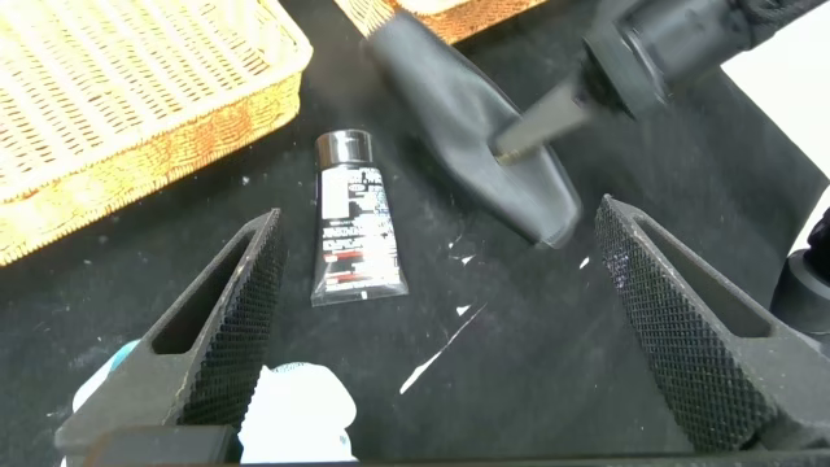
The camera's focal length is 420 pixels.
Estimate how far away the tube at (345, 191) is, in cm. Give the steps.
Physical size ≈ 12.7 cm
Opposite edges: (338, 132), (360, 299)
Size in the image = √((360 - 338)² + (299 - 132)²) = 168 px
Distance = focal length · physical size / size in the image = 420 · 12.7 / 168 = 31.8 cm
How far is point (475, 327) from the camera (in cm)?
34.2
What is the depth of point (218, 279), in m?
0.09
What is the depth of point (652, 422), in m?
0.36
